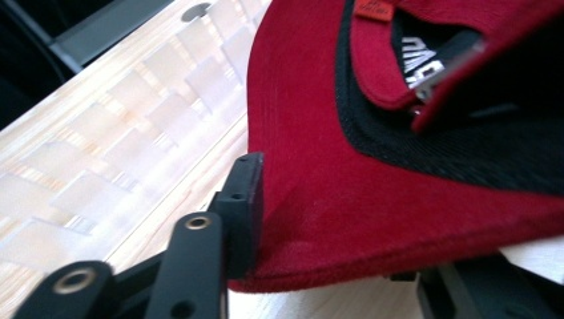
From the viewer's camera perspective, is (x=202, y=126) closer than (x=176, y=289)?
No

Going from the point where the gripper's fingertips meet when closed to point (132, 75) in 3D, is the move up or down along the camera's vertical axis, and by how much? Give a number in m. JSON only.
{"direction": "up", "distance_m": 0.078}

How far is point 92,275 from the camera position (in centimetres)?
5.5

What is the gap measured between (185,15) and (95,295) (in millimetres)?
479

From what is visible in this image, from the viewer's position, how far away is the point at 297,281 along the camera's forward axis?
7.7 cm

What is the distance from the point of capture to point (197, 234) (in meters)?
0.066

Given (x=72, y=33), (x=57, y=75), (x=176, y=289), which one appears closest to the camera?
(x=176, y=289)

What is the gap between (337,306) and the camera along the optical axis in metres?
0.160

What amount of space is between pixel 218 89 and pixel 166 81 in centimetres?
6.6

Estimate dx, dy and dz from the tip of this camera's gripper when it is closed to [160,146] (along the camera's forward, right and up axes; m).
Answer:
(0.100, -0.100, 0.016)

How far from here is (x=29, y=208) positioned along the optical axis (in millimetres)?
219

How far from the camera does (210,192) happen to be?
22.9cm

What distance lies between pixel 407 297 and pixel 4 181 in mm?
276

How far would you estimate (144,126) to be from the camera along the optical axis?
0.646 feet

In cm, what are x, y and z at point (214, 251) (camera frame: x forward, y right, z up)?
(6.0, -1.4, -1.9)

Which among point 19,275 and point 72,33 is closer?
point 19,275

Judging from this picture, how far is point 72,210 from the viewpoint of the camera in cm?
18.2

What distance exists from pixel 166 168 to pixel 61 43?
1.620 meters

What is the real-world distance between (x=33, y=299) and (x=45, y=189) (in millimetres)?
226

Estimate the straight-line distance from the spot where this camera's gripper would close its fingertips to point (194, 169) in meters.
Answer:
0.159

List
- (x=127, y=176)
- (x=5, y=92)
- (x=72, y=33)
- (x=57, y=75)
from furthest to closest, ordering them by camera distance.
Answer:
1. (x=57, y=75)
2. (x=72, y=33)
3. (x=5, y=92)
4. (x=127, y=176)

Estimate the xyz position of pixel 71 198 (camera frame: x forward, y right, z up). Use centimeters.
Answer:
(17.9, -13.3, -2.4)

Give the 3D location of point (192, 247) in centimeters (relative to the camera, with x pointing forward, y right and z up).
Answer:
(6.2, -2.0, -1.9)

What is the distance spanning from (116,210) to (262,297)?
0.400ft

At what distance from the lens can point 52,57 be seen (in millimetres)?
1541

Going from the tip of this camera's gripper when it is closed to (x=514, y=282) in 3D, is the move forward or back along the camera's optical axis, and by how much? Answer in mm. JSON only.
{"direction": "back", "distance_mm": 59}
